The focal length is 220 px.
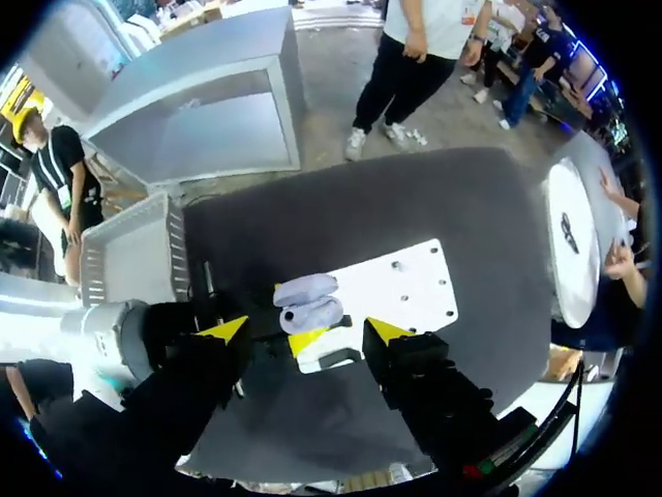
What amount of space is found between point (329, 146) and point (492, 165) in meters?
0.978

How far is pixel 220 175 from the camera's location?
120.6 centimetres

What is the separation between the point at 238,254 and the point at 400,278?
27.9cm

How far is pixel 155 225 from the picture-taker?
1.222 feet

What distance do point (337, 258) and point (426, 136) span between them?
1.281 metres

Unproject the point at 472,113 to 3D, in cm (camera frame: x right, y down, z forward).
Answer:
(124.7, -104.7, 120.9)

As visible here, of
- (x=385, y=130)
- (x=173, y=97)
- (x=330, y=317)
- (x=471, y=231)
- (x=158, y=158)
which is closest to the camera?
(x=330, y=317)

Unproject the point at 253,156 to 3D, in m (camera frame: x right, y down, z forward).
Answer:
(-0.341, -0.457, 1.072)

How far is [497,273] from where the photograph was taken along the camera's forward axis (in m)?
0.335

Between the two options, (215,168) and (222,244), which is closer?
(222,244)

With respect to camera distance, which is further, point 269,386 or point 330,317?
point 269,386

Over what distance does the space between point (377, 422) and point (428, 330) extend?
202 millimetres

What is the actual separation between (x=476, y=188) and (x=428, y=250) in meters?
0.198

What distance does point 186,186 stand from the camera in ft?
4.005

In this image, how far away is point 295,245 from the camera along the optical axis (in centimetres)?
36.5

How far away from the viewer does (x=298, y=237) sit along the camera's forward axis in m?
0.368

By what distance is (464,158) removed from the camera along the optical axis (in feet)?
1.271

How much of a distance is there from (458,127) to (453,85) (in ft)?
1.897

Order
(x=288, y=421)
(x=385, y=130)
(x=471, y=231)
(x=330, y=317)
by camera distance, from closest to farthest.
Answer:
(x=330, y=317), (x=288, y=421), (x=471, y=231), (x=385, y=130)

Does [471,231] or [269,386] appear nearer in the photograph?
[269,386]

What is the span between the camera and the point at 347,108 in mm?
1259

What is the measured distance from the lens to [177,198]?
120.7 cm

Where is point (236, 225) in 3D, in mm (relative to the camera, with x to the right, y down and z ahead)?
(-147, -32, 375)
